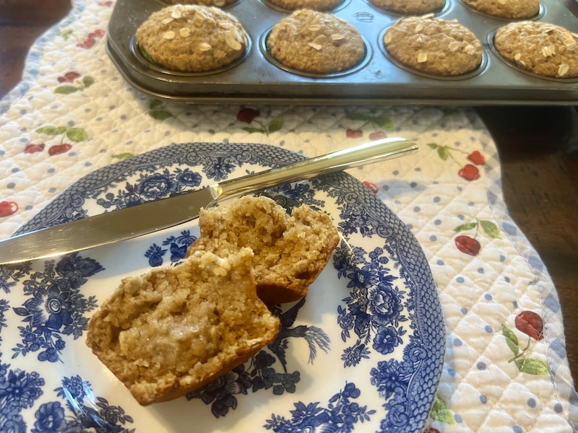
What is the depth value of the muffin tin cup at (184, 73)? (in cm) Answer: 32.3 cm
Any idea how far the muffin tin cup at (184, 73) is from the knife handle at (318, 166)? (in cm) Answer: 10.6 cm
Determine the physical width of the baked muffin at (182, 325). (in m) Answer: 0.065 m
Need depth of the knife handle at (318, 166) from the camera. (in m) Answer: 0.274 m
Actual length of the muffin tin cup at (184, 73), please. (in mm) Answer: 64 mm
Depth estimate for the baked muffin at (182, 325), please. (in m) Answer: 0.218 m
